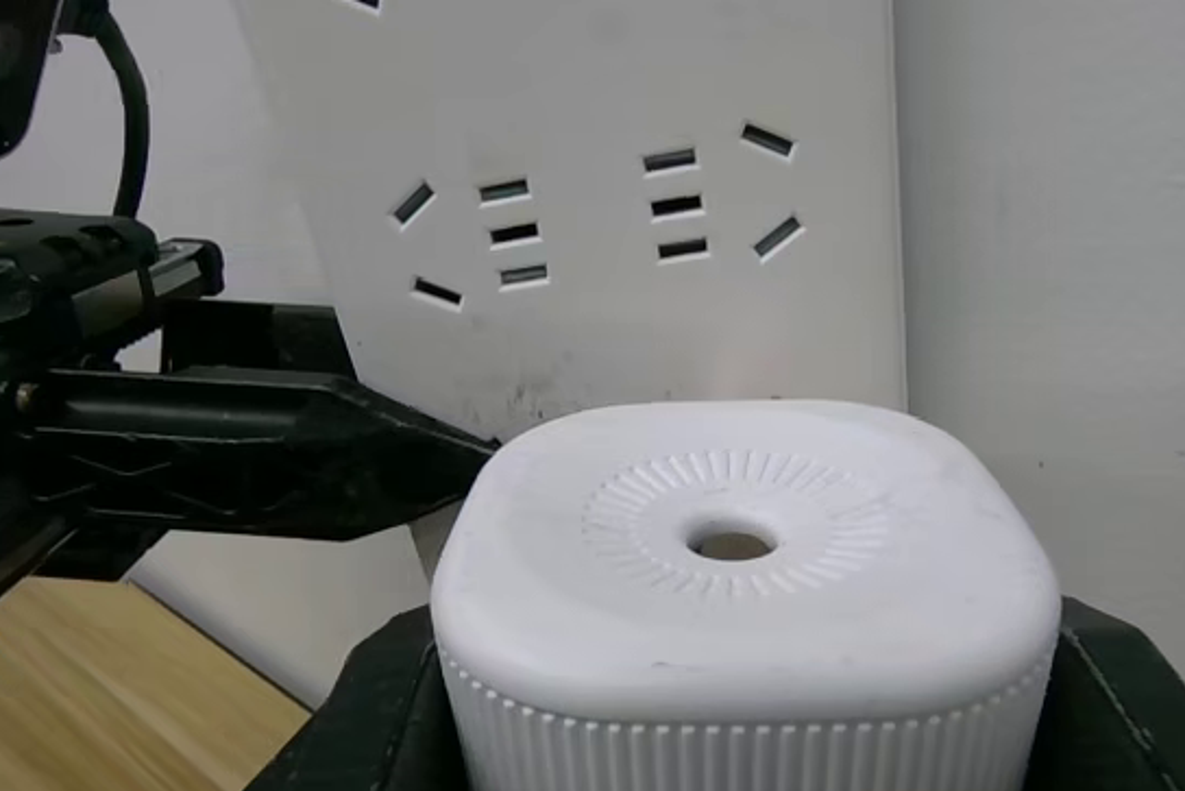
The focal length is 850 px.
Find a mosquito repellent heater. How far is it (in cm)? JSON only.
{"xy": [741, 654], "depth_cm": 6.4}
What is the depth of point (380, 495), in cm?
12.8
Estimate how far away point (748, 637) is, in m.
0.066
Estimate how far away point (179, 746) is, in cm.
42.0
